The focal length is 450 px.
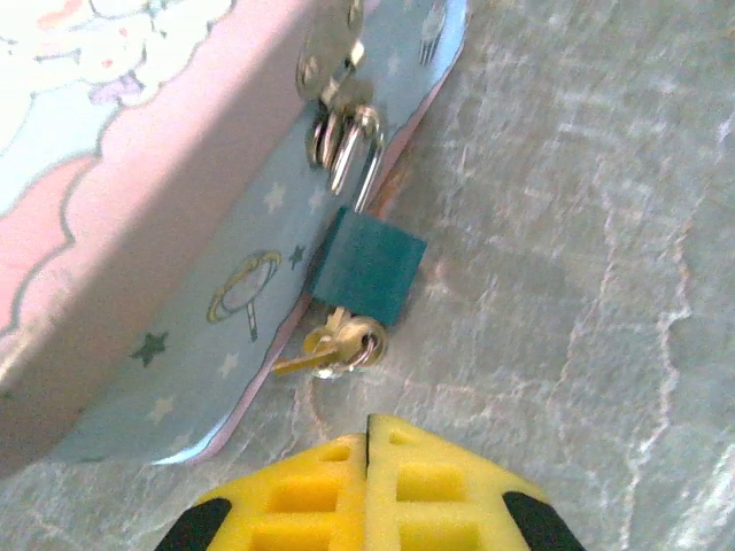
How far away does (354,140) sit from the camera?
10.0 cm

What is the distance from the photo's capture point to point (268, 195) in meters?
0.085

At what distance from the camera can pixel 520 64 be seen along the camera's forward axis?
0.154m

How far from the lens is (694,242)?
0.401 feet

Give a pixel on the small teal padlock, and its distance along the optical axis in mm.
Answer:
[368,270], 116 mm

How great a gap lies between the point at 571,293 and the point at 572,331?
0.011 meters

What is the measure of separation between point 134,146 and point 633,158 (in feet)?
0.444

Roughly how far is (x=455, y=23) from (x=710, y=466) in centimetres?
13.9

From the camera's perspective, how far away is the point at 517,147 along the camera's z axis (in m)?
0.141

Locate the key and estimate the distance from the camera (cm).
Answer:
(327, 350), 11.6 cm

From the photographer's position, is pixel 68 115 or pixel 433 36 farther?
pixel 433 36

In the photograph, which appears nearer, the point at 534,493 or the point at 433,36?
the point at 534,493

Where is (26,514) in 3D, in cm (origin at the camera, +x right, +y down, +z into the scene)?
(-8.8, 6.2, 11.7)

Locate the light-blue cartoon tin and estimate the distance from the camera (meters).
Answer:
[149, 218], 0.060 meters

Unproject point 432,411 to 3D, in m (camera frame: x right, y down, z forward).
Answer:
(0.018, 0.034, 0.114)

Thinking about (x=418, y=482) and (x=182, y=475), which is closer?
(x=418, y=482)

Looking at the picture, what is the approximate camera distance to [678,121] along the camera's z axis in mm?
137

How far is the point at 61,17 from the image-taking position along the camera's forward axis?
0.242 ft

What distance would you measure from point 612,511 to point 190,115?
4.59 inches

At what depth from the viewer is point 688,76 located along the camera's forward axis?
5.64 inches
